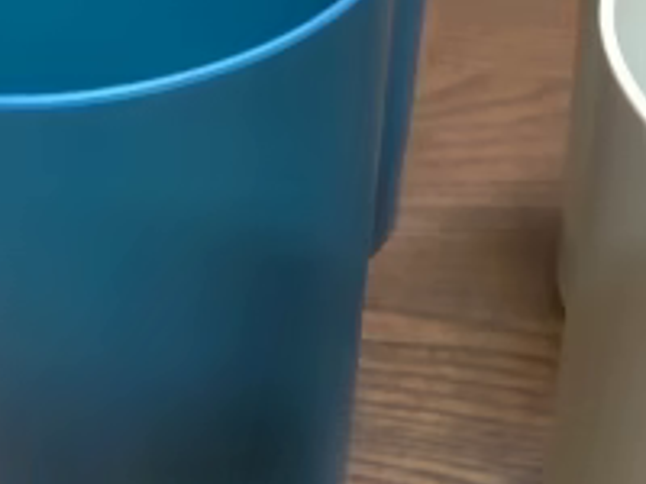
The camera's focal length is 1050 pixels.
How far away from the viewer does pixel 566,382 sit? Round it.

16 cm

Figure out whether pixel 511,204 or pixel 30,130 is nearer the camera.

pixel 30,130

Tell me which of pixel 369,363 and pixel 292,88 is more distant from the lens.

pixel 369,363

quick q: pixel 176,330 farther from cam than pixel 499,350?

no

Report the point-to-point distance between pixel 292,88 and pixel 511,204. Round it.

22 cm

